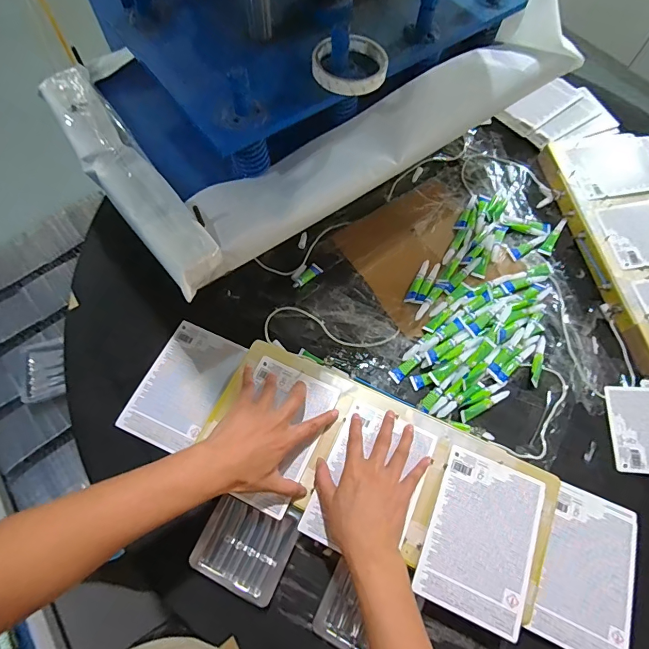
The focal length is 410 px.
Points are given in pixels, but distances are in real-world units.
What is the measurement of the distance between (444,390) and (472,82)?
430mm

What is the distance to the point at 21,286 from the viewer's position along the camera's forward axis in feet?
2.459

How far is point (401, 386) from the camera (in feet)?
1.889

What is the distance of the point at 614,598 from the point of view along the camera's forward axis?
471 millimetres

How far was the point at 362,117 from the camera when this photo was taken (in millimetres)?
522

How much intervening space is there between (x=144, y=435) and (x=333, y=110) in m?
0.487

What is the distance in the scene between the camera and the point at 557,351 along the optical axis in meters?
0.598

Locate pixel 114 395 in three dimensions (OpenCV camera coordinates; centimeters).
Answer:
(-28.3, 9.6, 54.5)

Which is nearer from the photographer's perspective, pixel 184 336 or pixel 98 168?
pixel 98 168

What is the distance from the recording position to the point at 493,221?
0.681 meters

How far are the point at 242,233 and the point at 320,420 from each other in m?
0.242

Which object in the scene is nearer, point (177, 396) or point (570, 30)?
point (177, 396)

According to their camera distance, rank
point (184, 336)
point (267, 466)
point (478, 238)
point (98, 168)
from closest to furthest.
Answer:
point (267, 466) < point (98, 168) < point (184, 336) < point (478, 238)

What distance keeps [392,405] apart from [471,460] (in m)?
0.116

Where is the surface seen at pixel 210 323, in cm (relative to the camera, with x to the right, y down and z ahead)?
(-17.2, -0.1, 61.2)

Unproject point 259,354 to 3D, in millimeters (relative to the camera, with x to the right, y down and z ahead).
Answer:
(-88, 40, 549)

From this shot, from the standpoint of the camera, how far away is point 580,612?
0.463 metres

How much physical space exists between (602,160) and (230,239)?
655 millimetres

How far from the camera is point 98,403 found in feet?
1.770

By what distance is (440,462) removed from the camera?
1.639ft

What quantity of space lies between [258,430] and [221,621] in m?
0.234

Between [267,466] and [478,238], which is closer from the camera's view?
[267,466]

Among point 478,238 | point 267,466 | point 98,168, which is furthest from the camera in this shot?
point 478,238
